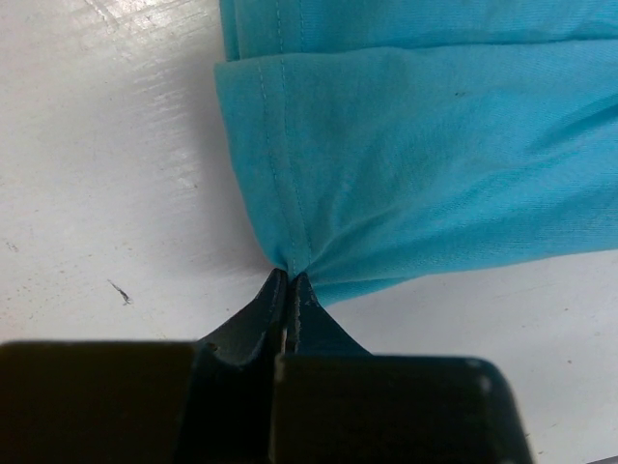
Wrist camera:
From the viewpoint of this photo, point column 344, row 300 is sixteen centimetres away.
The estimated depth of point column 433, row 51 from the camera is eleven centimetres.
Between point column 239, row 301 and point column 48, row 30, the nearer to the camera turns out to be point column 48, row 30.
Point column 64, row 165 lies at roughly twelve centimetres from the camera.
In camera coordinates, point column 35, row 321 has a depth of fifteen centimetres.
